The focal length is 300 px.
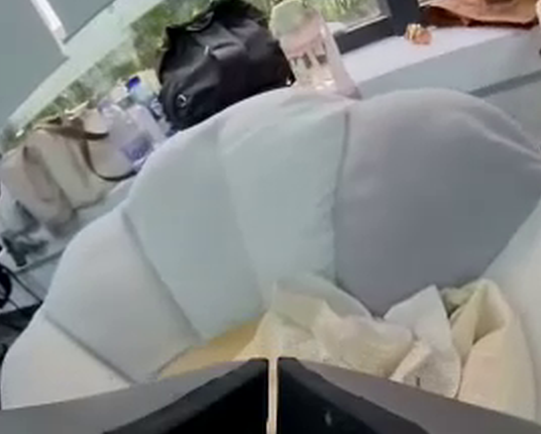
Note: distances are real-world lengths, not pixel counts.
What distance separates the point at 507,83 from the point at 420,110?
375mm

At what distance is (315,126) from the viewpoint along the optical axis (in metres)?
0.423

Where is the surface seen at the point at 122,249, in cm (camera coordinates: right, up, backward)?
(-28.0, -6.1, -54.0)

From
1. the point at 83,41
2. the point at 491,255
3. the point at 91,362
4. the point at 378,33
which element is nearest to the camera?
the point at 491,255

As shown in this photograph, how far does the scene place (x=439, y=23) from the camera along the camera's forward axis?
0.594 meters

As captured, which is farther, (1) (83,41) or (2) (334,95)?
(1) (83,41)

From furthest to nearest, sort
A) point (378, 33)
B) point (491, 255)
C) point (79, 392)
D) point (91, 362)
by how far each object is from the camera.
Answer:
point (378, 33) → point (91, 362) → point (79, 392) → point (491, 255)

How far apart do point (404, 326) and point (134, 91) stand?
0.773 m

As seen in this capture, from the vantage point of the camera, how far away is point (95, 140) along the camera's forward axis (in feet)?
2.367

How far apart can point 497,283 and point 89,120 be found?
91.9cm

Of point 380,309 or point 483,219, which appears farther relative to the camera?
point 380,309

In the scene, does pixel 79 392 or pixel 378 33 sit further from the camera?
pixel 378 33

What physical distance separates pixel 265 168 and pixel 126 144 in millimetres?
417

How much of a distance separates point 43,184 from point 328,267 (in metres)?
0.762

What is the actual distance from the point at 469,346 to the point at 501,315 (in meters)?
0.036

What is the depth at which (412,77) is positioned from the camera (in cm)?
50.6

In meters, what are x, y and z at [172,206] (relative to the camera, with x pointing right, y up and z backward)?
(-0.175, 0.018, -0.529)

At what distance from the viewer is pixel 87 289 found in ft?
1.616

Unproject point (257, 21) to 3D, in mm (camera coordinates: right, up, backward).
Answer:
(-35, 504, -701)

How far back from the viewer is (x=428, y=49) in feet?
1.688

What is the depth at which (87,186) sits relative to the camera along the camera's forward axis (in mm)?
729

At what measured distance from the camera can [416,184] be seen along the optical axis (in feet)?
0.978

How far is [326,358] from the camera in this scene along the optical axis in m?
0.285
